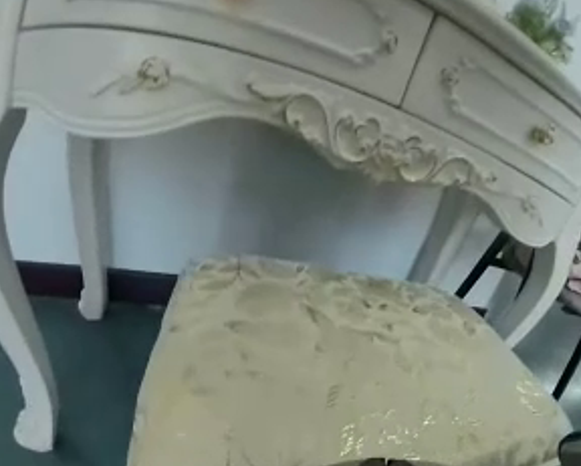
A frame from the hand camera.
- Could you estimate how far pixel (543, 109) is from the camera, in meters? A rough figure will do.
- The depth is 0.33 m.
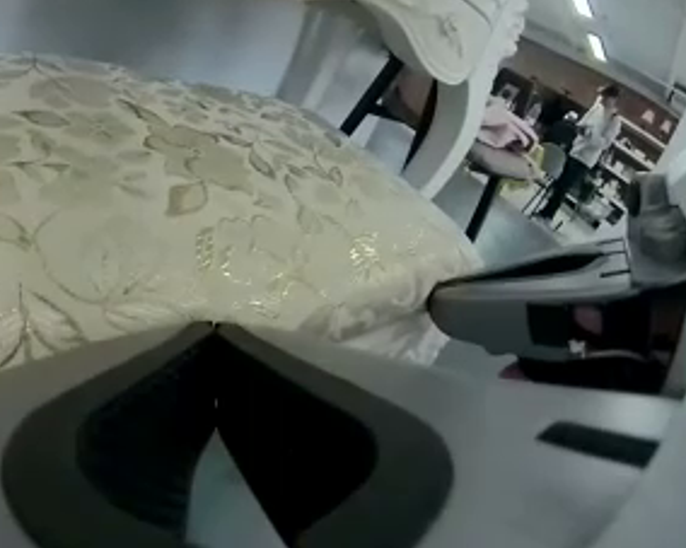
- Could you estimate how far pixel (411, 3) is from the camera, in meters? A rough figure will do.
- The depth is 0.32 m.
